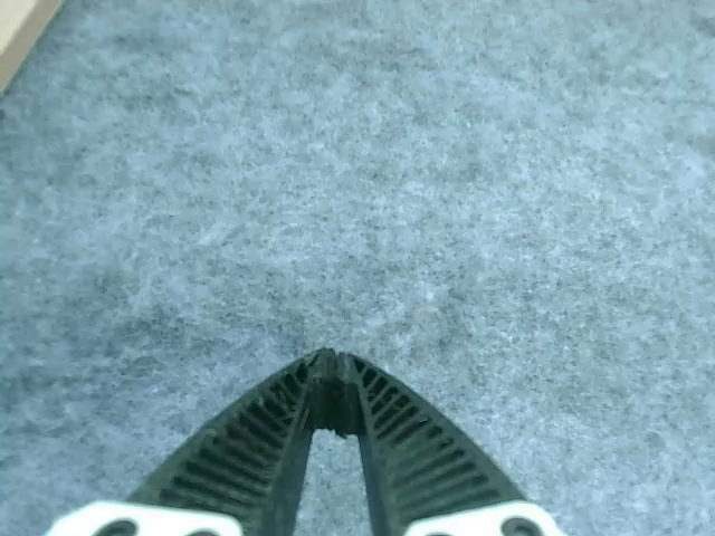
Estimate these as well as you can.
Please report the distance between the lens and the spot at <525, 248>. 164 millimetres
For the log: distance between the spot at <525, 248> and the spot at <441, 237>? 29 millimetres
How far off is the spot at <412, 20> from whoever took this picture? 177 millimetres
